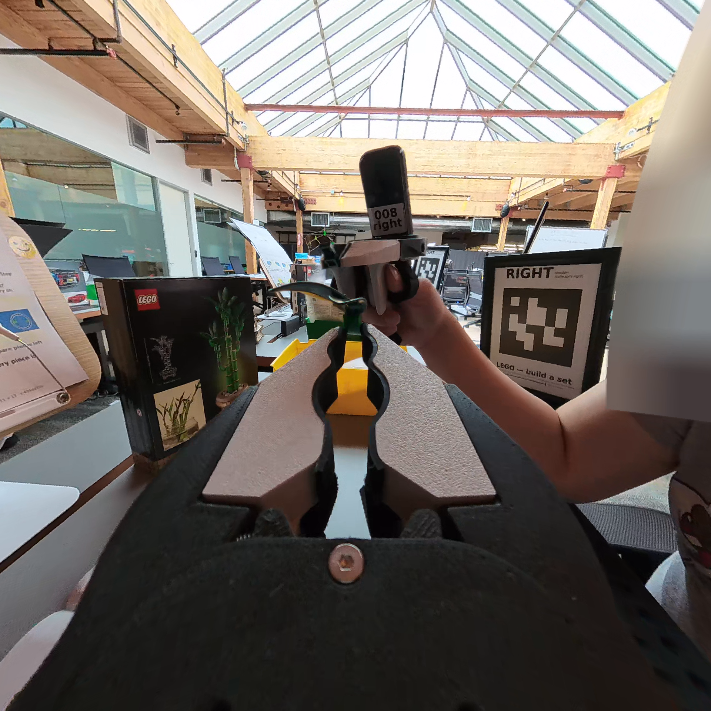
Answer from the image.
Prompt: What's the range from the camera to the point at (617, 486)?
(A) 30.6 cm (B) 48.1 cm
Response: A

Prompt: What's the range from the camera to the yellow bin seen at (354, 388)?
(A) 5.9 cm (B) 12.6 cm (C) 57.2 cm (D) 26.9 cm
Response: C

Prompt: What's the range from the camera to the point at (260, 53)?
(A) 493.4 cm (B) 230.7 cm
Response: A

